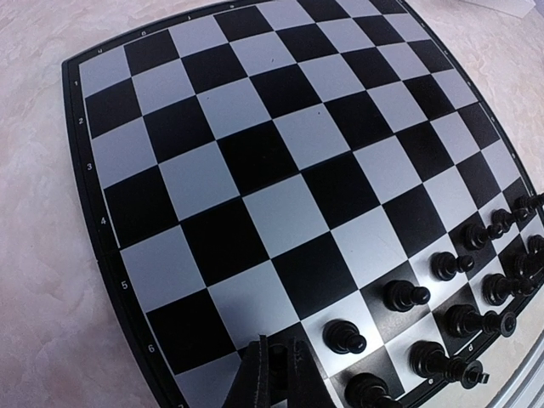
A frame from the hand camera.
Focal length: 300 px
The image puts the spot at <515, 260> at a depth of 14.8 centimetres.
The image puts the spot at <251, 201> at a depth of 14.1 centimetres.
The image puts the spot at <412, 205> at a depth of 15.0 centimetres.
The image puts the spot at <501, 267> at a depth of 14.7 centimetres.
